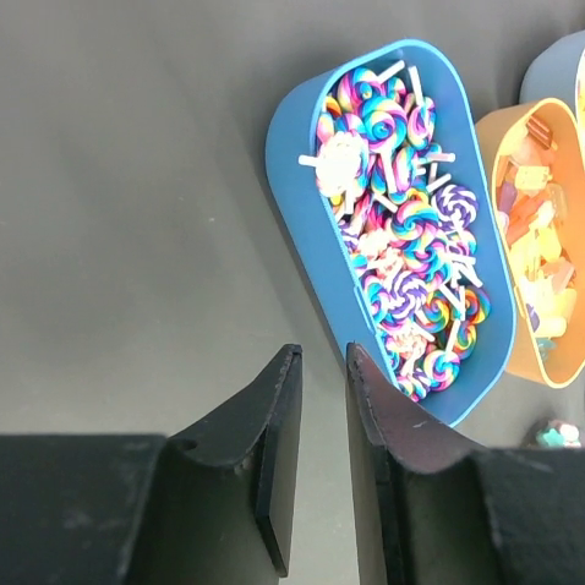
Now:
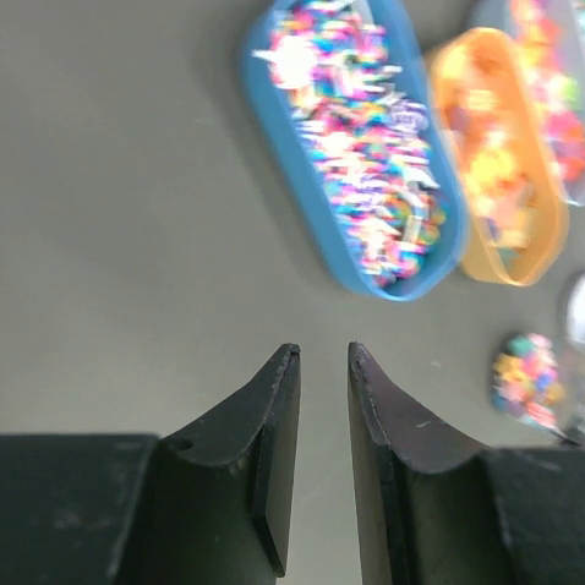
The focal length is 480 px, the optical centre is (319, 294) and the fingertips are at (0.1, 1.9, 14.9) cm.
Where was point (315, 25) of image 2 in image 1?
[361, 107]
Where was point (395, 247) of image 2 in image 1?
[432, 357]
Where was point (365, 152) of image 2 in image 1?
[406, 250]
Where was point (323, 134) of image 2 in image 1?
[361, 233]
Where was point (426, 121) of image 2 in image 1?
[474, 211]
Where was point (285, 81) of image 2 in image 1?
[329, 181]
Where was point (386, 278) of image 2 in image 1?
[418, 394]
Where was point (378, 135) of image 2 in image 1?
[422, 231]
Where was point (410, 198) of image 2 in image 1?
[451, 299]
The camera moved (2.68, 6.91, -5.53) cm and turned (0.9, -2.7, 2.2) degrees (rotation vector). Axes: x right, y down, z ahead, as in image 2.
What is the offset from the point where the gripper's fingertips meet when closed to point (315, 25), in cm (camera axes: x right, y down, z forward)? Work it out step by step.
Same point in image 1: (361, 107)
Lens distortion: small
Without the rotation = (361, 107) rotated by (-0.9, 2.7, -2.2) degrees = (376, 113)
Disparity in y = 113 - 25 = 88 px
Pixels from centre = 113 - 294 = -181 px
Depth = (focal length · move down - pixels from centre · move ahead) / disparity = (480 · 6.91 - (-181) · (-5.53)) / 88 = (3316.8 - 1000.93) / 88 = 2315.87 / 88 = 26.3 cm
Right of the camera ≈ -0.2 cm
Down from the camera ≈ -14.9 cm
Offset = (right, down, depth) - fingertips = (-0.2, -14.9, 26.3) - (0.1, 1.9, 14.9) = (-0.3, -16.8, 11.4) cm
Between the fingers? no
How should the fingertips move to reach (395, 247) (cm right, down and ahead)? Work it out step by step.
Same point in image 1: (432, 357)
Lens distortion: small
Without the rotation = (432, 357) rotated by (-0.9, 2.7, -2.2) degrees = (459, 361)
Disparity in y = 361 - 247 = 114 px
Pixels from centre = 361 - 294 = 67 px
Depth = (focal length · move down - pixels from centre · move ahead) / disparity = (480 · 6.91 - 67 · (-5.53)) / 114 = (3316.8 - (-370.51)) / 114 = 3687.31 / 114 = 32.3 cm
Right of the camera = (x - centre x) · depth / focal length = (395 - 319) · 32.3 / 480 = 5.1 cm
Down from the camera = (y - centre y) · depth / focal length = (247 - 294) · 32.3 / 480 = -3.2 cm
Offset = (right, down, depth) - fingertips = (5.1, -3.2, 32.3) - (0.1, 1.9, 14.9) = (5.0, -5.1, 17.4) cm
Between the fingers? no
